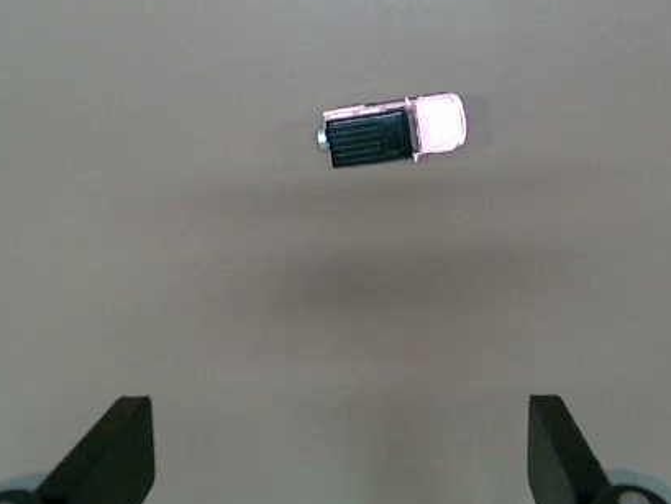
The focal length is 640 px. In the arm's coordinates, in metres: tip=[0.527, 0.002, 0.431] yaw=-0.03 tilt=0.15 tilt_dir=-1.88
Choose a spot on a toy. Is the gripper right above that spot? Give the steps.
Toy: pixel (394, 133)
Spot straight below the gripper: (389, 129)
Gap right in the picture ~ 0.003 m
Gap up in the picture ~ -0.004 m
Picture right, in the arm's axes = (cos(yaw), sin(yaw)) = (cos(-0.03), sin(-0.03)) = (1.000, -0.030)
Picture up, in the arm's axes = (-sin(yaw), cos(yaw)) = (0.030, 1.000)
Move = gap right * picture right + gap up * picture up = 0.003 * (1.000, -0.030) + (-0.004) * (0.030, 1.000) = (0.003, -0.004) m
New position = tip + move = (0.527, 0.002) + (0.003, -0.004) = (0.530, -0.002) m
Distance to move = sqrt(0.003**2 + (-0.004)**2) = 0.005 m
Lined up (within 0.02 m)? 0.005 < 0.02, so yes
